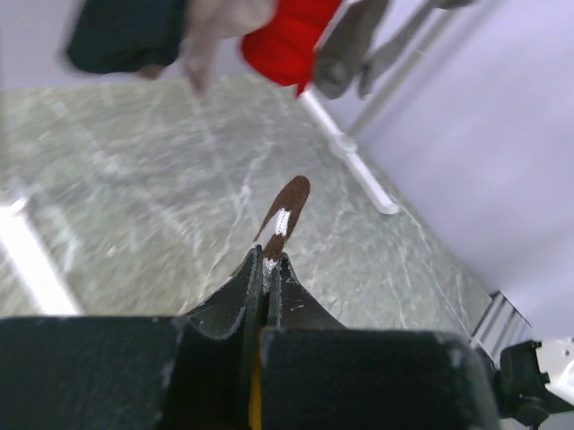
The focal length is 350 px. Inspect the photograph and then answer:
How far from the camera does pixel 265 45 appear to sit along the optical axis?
0.388 metres

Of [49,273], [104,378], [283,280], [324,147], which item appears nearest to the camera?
[104,378]

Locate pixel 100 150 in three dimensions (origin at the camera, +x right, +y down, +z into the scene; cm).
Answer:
(-26.6, -9.7, 50.1)

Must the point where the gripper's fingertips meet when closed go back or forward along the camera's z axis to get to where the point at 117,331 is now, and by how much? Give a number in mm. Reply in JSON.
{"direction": "back", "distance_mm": 115}

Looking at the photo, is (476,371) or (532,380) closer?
(476,371)

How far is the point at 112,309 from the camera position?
392mm

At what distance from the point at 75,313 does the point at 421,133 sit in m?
0.707

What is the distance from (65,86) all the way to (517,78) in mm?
759

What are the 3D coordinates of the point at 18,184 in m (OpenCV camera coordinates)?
(-0.324, -0.040, 0.421)

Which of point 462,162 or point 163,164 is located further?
point 462,162

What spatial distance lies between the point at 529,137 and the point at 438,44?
248 millimetres

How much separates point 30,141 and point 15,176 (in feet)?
0.204

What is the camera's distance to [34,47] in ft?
1.552

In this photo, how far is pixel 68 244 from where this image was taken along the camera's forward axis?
40.9 cm

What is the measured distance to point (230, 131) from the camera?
0.651 m

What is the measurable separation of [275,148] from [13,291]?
18.42 inches

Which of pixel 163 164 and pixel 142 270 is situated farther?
pixel 163 164

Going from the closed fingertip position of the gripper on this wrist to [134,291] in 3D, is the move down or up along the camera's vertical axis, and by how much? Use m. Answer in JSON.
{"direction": "down", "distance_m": 0.070}

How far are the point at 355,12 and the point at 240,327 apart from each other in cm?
40.6

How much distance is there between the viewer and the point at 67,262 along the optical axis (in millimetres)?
397

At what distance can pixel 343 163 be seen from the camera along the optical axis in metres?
0.759

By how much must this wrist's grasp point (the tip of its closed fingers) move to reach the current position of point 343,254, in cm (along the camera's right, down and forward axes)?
(10.6, 4.7, 45.6)

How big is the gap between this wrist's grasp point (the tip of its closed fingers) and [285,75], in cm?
31.5

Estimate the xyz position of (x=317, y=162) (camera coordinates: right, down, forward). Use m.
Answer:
(0.066, -0.112, 0.719)

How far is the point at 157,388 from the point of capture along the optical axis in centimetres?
3.2

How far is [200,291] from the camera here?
1.480ft

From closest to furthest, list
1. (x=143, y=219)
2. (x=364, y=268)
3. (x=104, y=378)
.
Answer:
(x=104, y=378)
(x=143, y=219)
(x=364, y=268)
